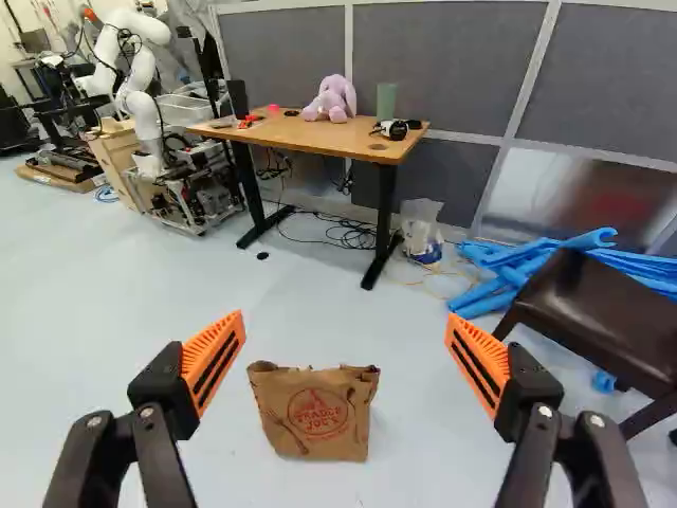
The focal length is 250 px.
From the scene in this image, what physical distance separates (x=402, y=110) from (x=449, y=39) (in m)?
0.34

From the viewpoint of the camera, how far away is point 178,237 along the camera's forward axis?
68.41 inches

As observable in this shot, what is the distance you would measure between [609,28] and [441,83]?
0.64 metres

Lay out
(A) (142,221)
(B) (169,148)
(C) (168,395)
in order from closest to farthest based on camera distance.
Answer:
(C) (168,395)
(B) (169,148)
(A) (142,221)

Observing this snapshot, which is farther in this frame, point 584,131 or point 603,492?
point 584,131

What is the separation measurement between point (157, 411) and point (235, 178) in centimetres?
198.5

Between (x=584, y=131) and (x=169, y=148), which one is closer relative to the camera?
(x=584, y=131)

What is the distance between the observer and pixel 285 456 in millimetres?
819

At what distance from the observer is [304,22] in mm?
1287

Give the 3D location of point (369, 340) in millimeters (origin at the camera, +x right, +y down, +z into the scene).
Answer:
(100, 341, 1141)

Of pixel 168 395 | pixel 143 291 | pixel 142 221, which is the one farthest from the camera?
pixel 142 221

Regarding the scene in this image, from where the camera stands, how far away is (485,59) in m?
1.11

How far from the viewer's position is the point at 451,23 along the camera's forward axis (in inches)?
42.40

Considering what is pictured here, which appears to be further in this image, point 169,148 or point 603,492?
point 169,148

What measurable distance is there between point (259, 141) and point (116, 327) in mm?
1098

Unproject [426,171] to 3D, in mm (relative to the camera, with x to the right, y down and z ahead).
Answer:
(468, -546, 1493)

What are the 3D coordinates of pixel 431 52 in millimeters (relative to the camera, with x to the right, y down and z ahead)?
(389, -987, 1162)

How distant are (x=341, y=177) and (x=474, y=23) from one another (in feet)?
3.29

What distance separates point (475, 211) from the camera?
1518 millimetres

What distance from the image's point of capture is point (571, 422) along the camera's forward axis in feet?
0.34

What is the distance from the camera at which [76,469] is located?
0.268ft

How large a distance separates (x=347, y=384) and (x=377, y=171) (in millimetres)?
1318

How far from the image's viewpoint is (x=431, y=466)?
0.80 meters
